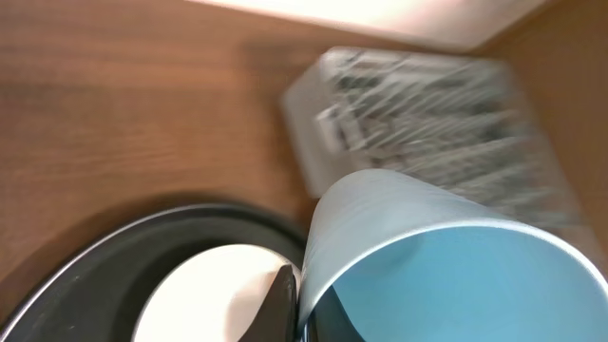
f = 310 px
Prompt: Taking depth into account, what's the distance between the surface at column 239, row 115 and the surface at column 79, row 298 (inches)? Use a full sentence.
Response: Going straight from the surface at column 239, row 115 to the surface at column 79, row 298 covers 10.3 inches.

Prompt: Who is nearer to the camera, the surface at column 70, row 57 or the surface at column 79, row 298? Use a full sentence.
Response: For the surface at column 70, row 57 versus the surface at column 79, row 298, closer to the camera is the surface at column 79, row 298.

Prompt: between the surface at column 97, row 171 and the surface at column 218, row 174 which is further from camera
Use a full sentence.
Response: Of the pair the surface at column 97, row 171 and the surface at column 218, row 174, the one farther out is the surface at column 218, row 174.

Prompt: Looking at this photo, what's the depth of the surface at column 239, row 115 (inches)? Use a full sentence.
Response: In this image, the depth of the surface at column 239, row 115 is roughly 16.3 inches.

Prompt: If you measured from the camera, how much farther would the surface at column 326, row 78 be than the surface at column 500, row 295 (inches)? Use a full sentence.
Response: How much farther the surface at column 326, row 78 is than the surface at column 500, row 295 from the camera: 10.9 inches.

Prompt: How far are the surface at column 97, row 171 and the surface at column 326, row 78 from each other (inches)? Use a full sentence.
Response: The distance from the surface at column 97, row 171 to the surface at column 326, row 78 is 10.9 inches.

Prompt: Work out how far the surface at column 218, row 174 is from the surface at column 500, row 295. In inches, please. Reply in plain English.
Response: Straight-line distance, the surface at column 218, row 174 to the surface at column 500, row 295: 12.4 inches.

